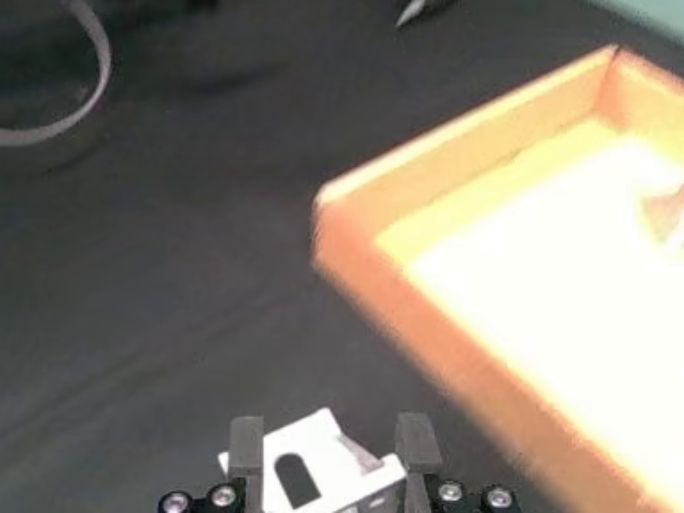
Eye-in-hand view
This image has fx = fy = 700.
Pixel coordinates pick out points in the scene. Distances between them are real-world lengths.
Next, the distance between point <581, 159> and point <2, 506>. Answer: Around 30.9 centimeters.
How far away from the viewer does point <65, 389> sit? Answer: About 25.9 centimeters from the camera.
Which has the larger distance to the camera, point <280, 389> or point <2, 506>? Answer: Point <280, 389> is further.
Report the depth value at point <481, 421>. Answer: Roughly 26.7 centimeters.
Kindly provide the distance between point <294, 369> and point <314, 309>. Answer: It's about 3.1 centimeters.
